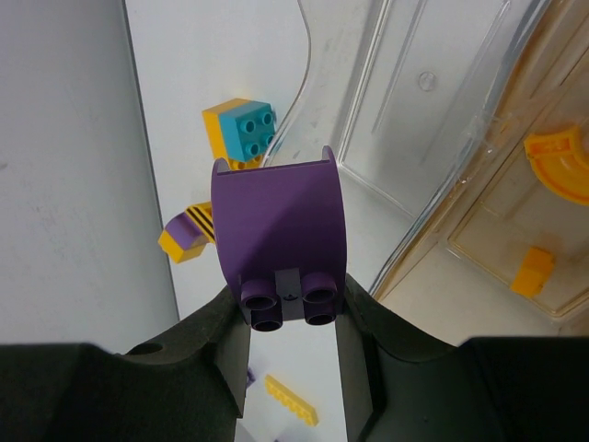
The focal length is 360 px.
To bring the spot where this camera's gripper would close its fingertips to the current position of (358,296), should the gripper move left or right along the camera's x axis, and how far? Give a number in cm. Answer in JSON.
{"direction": "right", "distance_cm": 2.0}

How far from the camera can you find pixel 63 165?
17.36 inches

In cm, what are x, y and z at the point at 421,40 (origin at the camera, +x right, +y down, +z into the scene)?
(5.4, -8.1, 15.9)

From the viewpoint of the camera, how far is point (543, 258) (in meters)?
0.162

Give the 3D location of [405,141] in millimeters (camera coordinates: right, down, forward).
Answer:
(56, -43, 189)

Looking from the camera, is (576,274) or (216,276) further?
(216,276)

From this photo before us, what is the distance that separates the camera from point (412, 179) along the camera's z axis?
0.647ft

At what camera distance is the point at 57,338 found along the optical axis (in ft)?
2.054

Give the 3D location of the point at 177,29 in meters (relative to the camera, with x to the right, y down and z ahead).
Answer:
(-0.095, -0.151, 0.279)

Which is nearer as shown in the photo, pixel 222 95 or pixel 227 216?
pixel 227 216

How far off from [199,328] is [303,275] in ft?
0.107

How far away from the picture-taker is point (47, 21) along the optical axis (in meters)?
0.340

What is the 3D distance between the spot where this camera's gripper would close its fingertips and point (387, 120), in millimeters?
101

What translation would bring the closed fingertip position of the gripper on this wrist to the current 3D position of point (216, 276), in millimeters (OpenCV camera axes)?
(-108, 48, 336)

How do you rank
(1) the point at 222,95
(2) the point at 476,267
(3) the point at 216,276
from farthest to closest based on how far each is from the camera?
1. (3) the point at 216,276
2. (1) the point at 222,95
3. (2) the point at 476,267

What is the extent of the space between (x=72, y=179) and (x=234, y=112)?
13.12 inches

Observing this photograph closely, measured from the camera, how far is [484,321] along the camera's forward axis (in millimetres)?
210

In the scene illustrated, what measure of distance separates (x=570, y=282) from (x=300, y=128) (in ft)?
0.556

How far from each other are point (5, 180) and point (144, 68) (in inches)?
8.58

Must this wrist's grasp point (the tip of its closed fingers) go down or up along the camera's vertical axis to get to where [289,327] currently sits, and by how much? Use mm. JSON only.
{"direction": "down", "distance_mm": 92}

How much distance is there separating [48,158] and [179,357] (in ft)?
1.517

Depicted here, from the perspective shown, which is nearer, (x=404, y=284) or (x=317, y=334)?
(x=404, y=284)

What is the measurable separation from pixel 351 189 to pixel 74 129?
0.364m

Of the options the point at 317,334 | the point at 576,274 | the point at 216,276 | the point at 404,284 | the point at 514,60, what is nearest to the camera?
the point at 514,60

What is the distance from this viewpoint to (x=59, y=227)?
49.2cm

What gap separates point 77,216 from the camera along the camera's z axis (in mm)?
501

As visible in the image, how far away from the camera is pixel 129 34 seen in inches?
14.33
